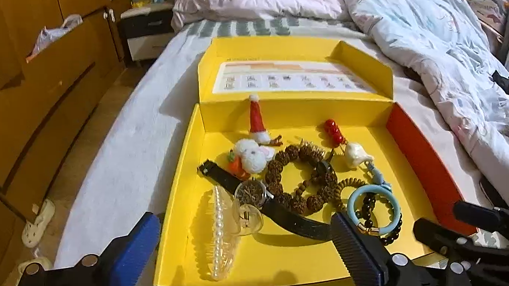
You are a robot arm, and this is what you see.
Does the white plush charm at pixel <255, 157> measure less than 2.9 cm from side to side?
No
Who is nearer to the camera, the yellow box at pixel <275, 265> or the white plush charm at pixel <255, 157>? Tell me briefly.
The yellow box, it seems.
